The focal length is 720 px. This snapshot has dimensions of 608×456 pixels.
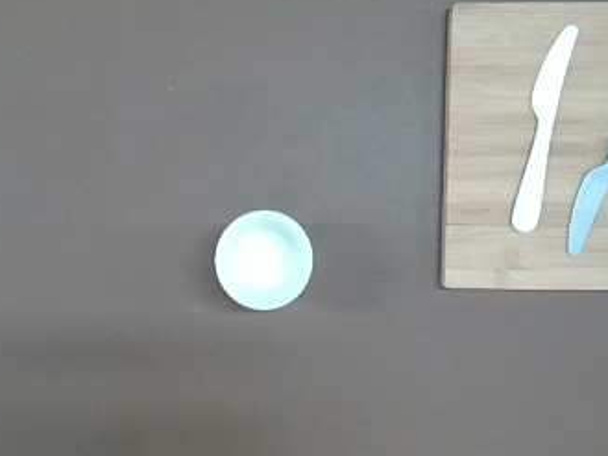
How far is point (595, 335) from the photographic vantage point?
642 millimetres

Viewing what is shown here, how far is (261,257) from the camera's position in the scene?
22.74 inches

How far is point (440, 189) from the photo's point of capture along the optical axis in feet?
2.101

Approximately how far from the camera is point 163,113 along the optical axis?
25.12 inches

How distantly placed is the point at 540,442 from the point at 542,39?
35.2cm

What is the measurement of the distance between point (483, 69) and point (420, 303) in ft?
0.676

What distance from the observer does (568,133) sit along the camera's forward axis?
2.064ft

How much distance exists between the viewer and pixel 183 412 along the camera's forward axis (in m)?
0.638

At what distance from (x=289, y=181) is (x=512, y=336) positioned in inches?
9.56

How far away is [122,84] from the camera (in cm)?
63.8

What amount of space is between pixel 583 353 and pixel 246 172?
0.341 m

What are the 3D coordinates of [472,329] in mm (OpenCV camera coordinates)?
(150, 92, 641)

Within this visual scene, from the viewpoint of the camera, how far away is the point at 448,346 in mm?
641

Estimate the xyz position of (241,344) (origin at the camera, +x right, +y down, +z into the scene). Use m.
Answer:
(-0.057, 0.106, 0.639)

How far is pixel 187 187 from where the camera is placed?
0.639 m

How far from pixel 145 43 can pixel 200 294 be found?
8.82 inches

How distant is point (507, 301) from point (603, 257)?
0.089 meters

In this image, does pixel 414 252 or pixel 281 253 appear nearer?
pixel 281 253

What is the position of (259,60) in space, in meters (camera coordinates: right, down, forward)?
(-0.039, -0.144, 0.639)
